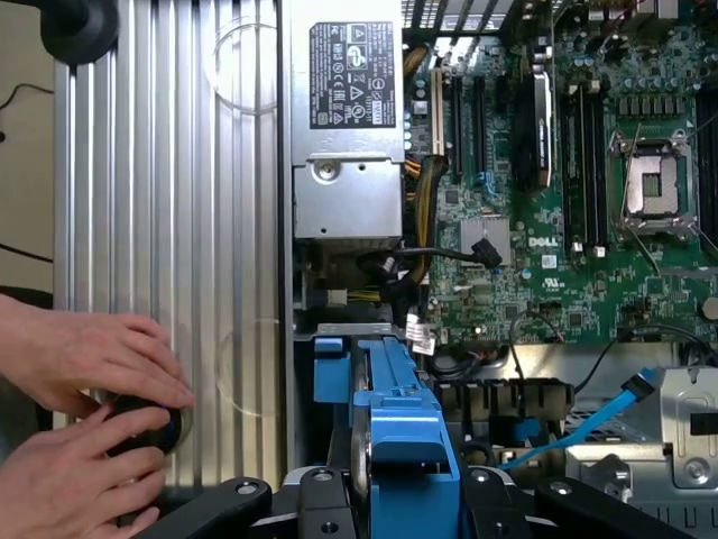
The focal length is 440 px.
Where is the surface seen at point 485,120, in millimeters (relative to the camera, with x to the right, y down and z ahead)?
(117, -142, 404)

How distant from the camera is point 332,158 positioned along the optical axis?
25.8 cm

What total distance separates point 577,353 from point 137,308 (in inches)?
16.80

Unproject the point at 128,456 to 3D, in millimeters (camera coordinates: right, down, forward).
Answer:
(-186, 147, 353)

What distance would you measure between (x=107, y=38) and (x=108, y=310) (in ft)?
0.884

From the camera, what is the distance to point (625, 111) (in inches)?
15.75

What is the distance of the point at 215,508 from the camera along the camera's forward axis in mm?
89

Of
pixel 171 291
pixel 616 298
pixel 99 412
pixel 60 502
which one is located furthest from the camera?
pixel 171 291

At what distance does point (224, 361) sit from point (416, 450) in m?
0.362

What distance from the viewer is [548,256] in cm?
40.3

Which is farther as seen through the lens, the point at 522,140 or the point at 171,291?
the point at 171,291

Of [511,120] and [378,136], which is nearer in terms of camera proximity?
[378,136]

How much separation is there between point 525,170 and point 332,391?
0.784 feet

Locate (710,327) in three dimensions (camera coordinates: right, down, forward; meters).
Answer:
(0.324, 0.048, 0.401)

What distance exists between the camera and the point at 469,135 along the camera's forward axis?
16.04 inches

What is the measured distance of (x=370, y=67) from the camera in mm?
260

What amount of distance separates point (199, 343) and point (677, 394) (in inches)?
15.90

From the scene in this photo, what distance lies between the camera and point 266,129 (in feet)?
1.423

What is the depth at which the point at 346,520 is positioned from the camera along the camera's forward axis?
0.085m

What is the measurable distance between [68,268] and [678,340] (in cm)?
58.5

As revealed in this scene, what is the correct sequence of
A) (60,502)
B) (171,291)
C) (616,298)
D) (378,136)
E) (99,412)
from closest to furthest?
(378,136), (60,502), (99,412), (616,298), (171,291)

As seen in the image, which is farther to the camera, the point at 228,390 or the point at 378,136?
the point at 228,390

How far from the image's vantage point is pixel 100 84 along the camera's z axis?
439 millimetres
